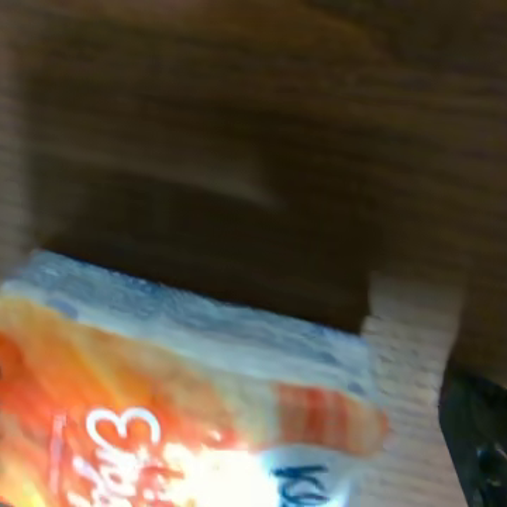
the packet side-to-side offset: 0.5 cm to the left.
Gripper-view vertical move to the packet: Up.
